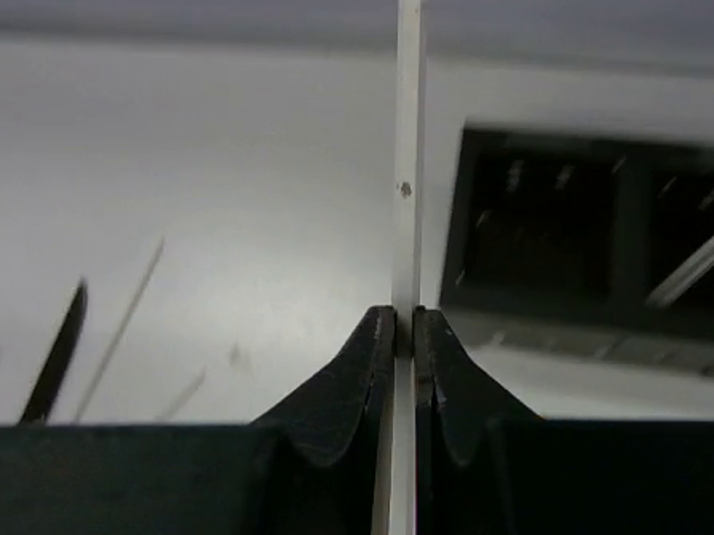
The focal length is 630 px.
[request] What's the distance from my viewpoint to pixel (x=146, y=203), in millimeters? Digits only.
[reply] 515
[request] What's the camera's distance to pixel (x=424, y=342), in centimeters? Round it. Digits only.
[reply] 12
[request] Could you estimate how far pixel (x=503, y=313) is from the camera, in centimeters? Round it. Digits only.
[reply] 31
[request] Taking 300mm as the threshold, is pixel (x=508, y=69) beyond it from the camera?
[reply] Yep
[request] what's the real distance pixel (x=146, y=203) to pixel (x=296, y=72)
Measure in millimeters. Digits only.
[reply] 162
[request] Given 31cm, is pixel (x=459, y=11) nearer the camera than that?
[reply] Nope
